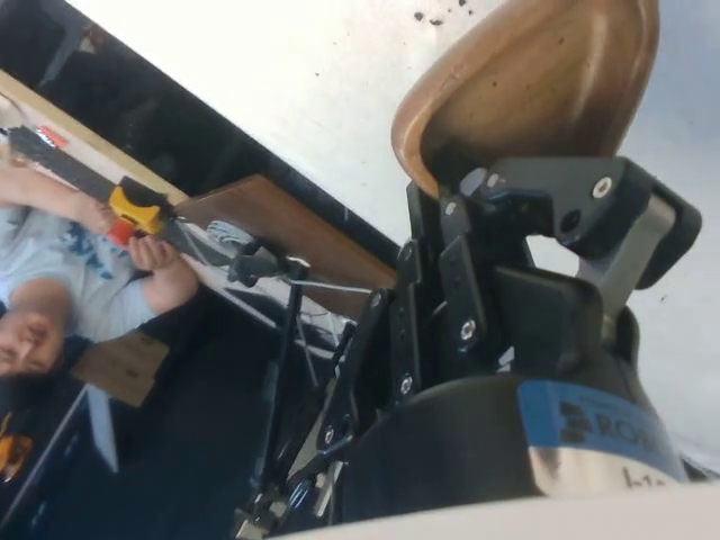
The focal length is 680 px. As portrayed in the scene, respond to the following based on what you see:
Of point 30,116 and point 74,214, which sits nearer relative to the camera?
point 30,116

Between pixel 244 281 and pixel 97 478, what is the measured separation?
2.294 metres

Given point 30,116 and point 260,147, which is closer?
point 260,147

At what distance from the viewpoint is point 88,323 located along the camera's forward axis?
1.631 m

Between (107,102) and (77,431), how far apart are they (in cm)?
253.1

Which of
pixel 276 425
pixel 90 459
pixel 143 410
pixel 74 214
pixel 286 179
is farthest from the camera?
pixel 90 459

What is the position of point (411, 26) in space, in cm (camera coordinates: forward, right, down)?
(35.6, 2.5, -13.2)

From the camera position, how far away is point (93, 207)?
4.208ft

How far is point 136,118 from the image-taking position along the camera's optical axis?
1278 mm

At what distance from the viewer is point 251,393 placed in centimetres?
251.0

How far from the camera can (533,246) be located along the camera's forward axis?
526mm

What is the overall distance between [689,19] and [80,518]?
3134 mm

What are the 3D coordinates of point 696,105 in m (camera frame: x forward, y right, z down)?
(0.307, 0.149, -0.079)

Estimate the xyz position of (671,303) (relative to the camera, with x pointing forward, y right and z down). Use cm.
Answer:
(50.1, 22.4, 1.5)

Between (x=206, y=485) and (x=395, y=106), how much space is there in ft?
7.227

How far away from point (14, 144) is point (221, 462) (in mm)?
1530

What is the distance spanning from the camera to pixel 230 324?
270.4cm

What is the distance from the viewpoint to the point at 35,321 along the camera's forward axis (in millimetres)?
1484

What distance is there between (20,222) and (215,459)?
122.9 cm

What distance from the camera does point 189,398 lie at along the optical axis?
8.862ft

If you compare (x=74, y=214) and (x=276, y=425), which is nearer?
(x=276, y=425)

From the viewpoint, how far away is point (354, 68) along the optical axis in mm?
417

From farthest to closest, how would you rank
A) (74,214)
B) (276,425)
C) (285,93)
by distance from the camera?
(74,214) > (276,425) > (285,93)
